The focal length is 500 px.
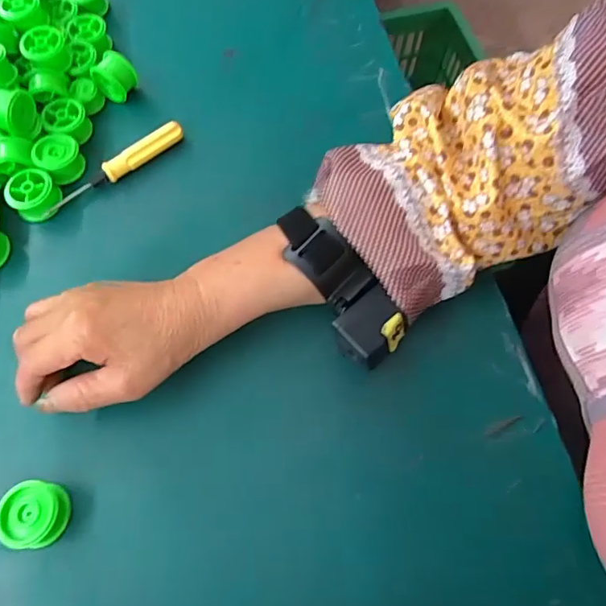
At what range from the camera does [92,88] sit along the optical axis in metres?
0.386

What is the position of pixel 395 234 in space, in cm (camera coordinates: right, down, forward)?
(5.4, -4.1, 29.2)

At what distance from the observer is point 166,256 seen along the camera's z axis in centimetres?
39.0

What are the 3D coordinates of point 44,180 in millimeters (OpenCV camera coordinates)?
(-189, -90, 352)

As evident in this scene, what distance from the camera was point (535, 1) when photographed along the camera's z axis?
4.991 ft

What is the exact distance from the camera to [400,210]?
297 mm

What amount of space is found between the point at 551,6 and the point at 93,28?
163.6 centimetres

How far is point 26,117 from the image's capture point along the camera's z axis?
1.163 ft

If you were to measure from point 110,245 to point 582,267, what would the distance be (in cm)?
31.0

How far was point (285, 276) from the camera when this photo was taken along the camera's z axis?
0.298 metres

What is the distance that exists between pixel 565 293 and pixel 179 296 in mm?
216

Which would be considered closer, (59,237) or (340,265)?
(340,265)

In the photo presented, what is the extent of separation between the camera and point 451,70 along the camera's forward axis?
85.2cm

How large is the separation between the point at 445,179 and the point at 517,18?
1.601 metres

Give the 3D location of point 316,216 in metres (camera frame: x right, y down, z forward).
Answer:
(0.008, -0.054, 0.309)

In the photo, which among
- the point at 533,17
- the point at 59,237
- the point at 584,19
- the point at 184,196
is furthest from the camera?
the point at 533,17

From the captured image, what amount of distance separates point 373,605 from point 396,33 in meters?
0.850

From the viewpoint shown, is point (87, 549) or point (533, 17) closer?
point (87, 549)

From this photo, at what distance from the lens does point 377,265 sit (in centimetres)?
29.0

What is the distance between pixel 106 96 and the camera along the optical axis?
1.304 ft

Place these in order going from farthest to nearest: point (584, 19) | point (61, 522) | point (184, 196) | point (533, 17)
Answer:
point (533, 17)
point (184, 196)
point (61, 522)
point (584, 19)

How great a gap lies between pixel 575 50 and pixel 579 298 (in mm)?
123

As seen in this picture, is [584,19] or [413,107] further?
[413,107]
